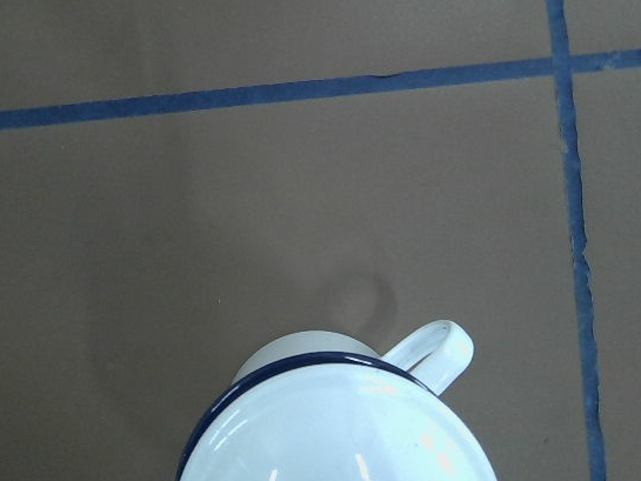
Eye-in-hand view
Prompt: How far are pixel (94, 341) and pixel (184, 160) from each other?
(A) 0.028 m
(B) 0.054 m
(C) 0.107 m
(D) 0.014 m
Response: (C)

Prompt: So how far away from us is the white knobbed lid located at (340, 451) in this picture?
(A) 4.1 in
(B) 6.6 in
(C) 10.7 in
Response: (B)

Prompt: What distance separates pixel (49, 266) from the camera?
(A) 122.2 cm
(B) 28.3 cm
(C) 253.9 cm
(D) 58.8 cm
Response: (B)

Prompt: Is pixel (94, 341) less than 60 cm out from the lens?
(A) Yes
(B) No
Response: (A)

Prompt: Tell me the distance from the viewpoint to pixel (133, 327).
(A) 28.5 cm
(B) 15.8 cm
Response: (A)

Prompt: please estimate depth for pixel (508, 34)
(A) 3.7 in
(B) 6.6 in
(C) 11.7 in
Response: (C)

